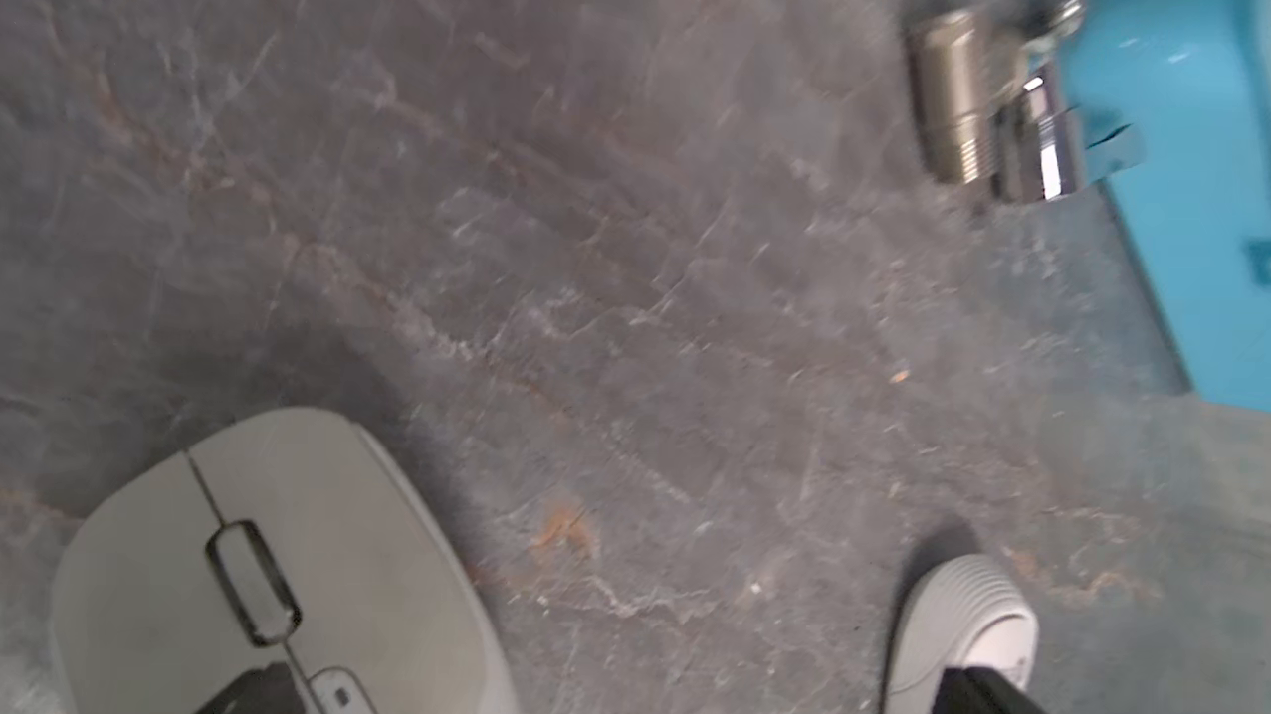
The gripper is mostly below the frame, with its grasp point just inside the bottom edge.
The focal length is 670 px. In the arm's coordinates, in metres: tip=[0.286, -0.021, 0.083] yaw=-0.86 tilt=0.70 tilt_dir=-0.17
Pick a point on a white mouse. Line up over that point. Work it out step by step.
White mouse: at (273, 550)
Going straight down, the gripper lands at: (483, 598)
Error right in the picture ~ -0.037 m
Error up in the picture ~ 0.014 m
Picture right, in the arm's axes = (cos(yaw), sin(yaw)) = (cos(-0.86), sin(-0.86)) = (0.652, -0.758)
Picture up, in the arm's axes = (-sin(yaw), cos(yaw)) = (0.758, 0.652)
Move = error right * picture right + error up * picture up = -0.037 * (0.652, -0.758) + 0.014 * (0.758, 0.652) = (-0.014, 0.037) m
Goal = tip + move = (0.286, -0.021) + (-0.014, 0.037) = (0.272, 0.016) m
Length of the move = sqrt((-0.014)**2 + 0.037**2) = 0.040 m
Lined up before the move (within 0.02 m)? 0.040 >= 0.02, so no
